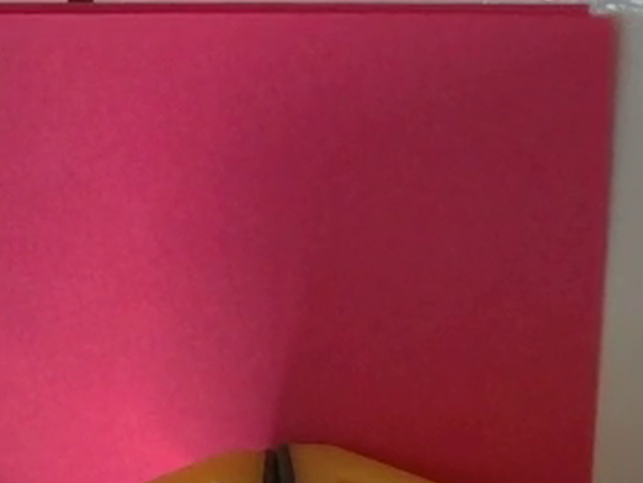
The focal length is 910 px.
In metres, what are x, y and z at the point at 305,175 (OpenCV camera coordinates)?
(-0.002, -0.006, 0.081)

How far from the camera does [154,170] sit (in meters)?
0.090

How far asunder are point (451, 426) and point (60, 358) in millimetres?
50

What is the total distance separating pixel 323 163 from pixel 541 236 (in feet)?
0.064

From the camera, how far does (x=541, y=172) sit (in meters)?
0.071

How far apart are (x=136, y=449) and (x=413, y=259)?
0.150ft

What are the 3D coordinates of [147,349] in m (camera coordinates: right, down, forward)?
(-0.019, 0.012, 0.099)

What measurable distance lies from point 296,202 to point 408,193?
0.45 inches

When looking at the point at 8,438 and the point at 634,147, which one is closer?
the point at 634,147

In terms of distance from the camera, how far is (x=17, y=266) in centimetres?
10.7

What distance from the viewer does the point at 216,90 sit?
8.3 centimetres

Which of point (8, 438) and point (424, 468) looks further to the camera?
point (8, 438)

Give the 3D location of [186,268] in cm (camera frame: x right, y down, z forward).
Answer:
(-1.4, 0.3, 9.2)

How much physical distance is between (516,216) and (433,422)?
0.022m

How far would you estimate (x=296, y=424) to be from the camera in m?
0.092

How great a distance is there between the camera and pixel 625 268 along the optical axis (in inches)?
2.83

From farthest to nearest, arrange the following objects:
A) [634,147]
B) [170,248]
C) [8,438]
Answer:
[8,438]
[170,248]
[634,147]

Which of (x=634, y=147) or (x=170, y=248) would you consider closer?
(x=634, y=147)

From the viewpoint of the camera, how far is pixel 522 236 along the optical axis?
0.241 feet

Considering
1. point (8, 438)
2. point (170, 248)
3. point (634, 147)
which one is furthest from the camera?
point (8, 438)

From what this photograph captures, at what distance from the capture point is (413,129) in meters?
0.075

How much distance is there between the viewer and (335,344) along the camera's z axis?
86mm

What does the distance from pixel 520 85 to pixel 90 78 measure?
0.147 ft
